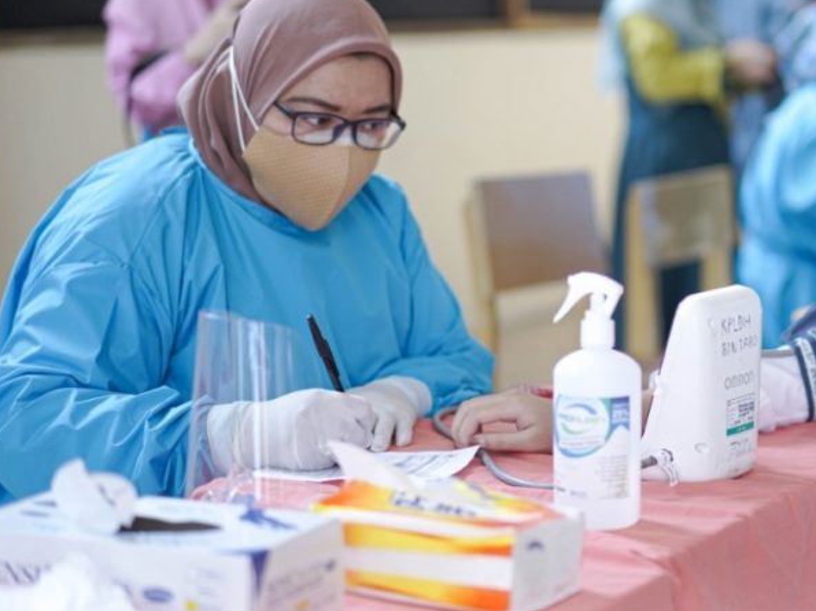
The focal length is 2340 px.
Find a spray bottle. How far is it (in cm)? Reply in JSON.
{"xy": [597, 413], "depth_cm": 176.7}
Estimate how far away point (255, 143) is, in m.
2.21
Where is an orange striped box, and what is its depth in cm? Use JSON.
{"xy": [457, 547], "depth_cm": 161.9}
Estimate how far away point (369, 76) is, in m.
2.24
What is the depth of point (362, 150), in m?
2.23
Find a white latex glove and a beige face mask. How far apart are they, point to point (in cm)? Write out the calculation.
White latex glove: pixel (288, 429), depth: about 189.7 cm
Beige face mask: pixel (302, 171), depth: about 221.7 cm
Offset across the image: about 22.0 cm
Depth offset = 221.7 - 189.7 = 32.0 cm
Straight-line distance = sqrt(offset across the image^2 + depth offset^2) = sqrt(22.0^2 + 32.0^2) = 38.8 cm
